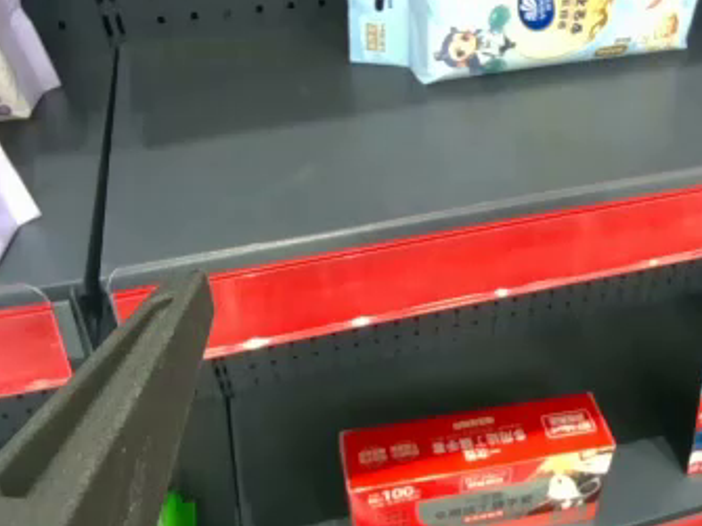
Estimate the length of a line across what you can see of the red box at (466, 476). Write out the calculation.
Actual size ≈ 23.7 cm
Edges: (350, 497), (612, 451)
Size in pixels = √((612 − 350)² + (497 − 451)²) = 266 px
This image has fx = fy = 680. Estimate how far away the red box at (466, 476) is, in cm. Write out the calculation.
Distance = focal length × actual size ÷ size in pixels = 680 × 23.7 ÷ 266 = 60.6 cm
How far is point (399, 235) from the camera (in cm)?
34.4
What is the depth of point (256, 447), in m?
0.778
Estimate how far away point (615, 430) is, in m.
0.771
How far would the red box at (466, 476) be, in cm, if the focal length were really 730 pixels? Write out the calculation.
Distance = focal length × actual size ÷ size in pixels = 730 × 23.7 ÷ 266 = 65.0 cm
